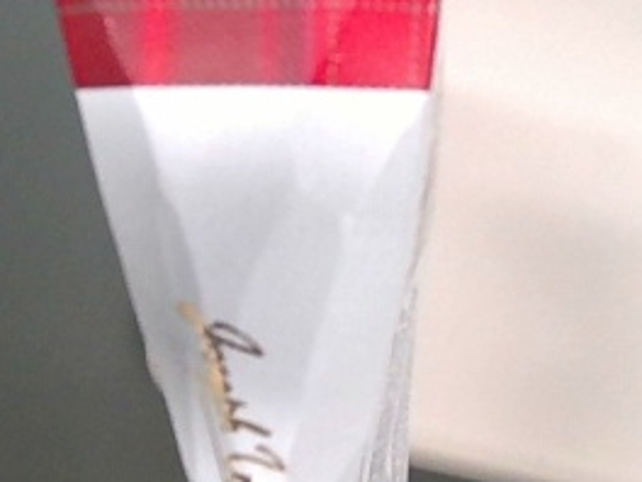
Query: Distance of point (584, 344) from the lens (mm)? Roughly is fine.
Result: 439 mm.
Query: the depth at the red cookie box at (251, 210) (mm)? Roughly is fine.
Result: 96 mm.
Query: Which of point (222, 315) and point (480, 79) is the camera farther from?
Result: Point (480, 79).
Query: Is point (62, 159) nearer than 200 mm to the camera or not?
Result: No.
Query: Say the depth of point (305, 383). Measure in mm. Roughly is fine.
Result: 101 mm.
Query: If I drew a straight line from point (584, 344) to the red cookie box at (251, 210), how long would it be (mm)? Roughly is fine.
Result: 370 mm.
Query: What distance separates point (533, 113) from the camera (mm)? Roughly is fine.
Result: 409 mm.
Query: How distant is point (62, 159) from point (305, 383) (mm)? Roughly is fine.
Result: 323 mm.
